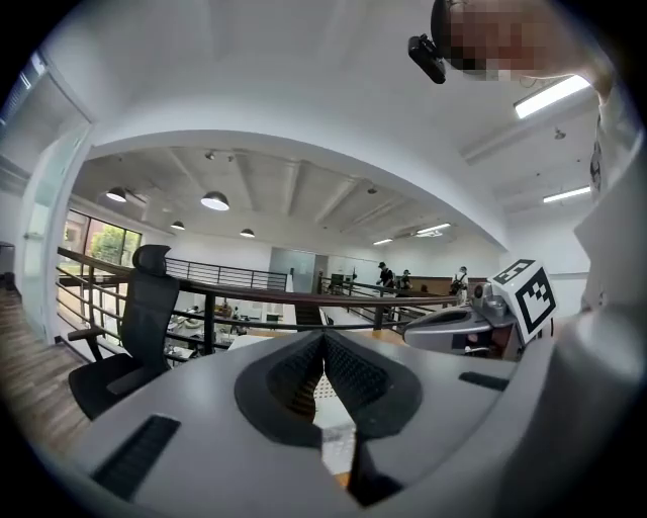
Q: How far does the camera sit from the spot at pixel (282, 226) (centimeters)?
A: Roughly 660.1 centimeters from the viewpoint.
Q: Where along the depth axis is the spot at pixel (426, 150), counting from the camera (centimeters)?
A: Depth: 151.1 centimeters.
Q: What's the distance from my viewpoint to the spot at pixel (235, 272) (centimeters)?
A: Roughly 607.5 centimeters.
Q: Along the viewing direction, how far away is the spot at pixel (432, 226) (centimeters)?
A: Looks like 456.6 centimeters.
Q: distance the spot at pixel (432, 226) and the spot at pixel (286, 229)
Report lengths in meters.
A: Approximately 5.798 meters.
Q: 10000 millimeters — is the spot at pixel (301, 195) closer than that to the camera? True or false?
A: True
